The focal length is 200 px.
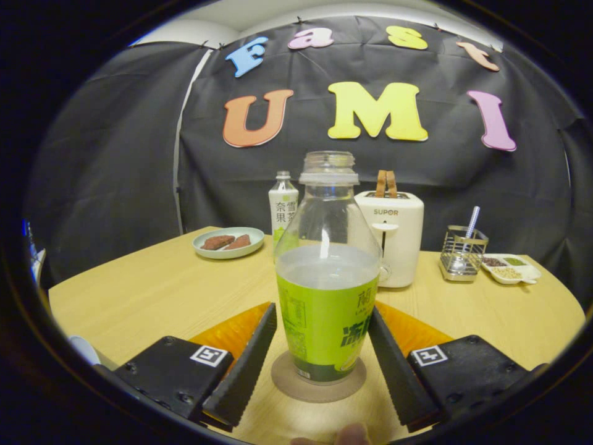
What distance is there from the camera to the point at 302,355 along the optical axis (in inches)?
4.70

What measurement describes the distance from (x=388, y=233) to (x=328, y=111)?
0.549m

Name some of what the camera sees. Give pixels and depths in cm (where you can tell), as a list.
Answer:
- pale round plate (229, 242)
- boxy white toaster (395, 244): 27.8 cm
- wire-mesh holder (462, 253)
- shallow divided white dish (512, 269)
- bottle (327, 272): 10.3 cm

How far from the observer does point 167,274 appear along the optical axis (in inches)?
15.31

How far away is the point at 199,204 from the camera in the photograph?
838 millimetres

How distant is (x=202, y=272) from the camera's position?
40.3 cm

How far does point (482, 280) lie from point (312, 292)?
40.8 centimetres

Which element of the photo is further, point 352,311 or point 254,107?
point 254,107

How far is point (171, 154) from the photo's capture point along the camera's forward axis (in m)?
0.795

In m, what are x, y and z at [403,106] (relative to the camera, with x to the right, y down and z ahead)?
(0.332, -0.447, 0.475)

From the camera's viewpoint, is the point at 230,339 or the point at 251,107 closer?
the point at 230,339

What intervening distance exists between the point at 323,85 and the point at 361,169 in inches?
16.35

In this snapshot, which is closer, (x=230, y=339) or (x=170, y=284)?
(x=230, y=339)

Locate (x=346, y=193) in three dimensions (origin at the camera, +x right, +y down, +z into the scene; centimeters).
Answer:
(3.0, -2.1, 11.7)

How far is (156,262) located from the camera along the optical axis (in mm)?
452

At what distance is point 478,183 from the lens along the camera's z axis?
406 mm

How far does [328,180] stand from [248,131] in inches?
28.47

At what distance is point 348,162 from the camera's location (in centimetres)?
11.7
